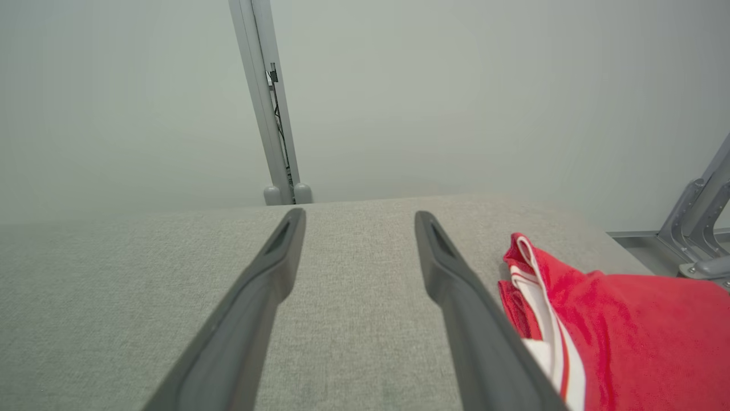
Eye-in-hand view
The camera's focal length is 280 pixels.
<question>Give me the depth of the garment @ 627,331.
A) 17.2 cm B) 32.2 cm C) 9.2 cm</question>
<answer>A) 17.2 cm</answer>
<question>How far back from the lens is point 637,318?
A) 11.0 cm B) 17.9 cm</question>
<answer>B) 17.9 cm</answer>
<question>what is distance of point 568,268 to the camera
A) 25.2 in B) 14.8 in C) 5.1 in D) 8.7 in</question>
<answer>D) 8.7 in</answer>
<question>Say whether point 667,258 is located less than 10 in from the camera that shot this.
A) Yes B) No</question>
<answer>B) No</answer>
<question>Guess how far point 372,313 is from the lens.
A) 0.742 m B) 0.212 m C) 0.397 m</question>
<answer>B) 0.212 m</answer>
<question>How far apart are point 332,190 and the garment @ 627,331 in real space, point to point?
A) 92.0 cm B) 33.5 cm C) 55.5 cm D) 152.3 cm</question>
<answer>C) 55.5 cm</answer>
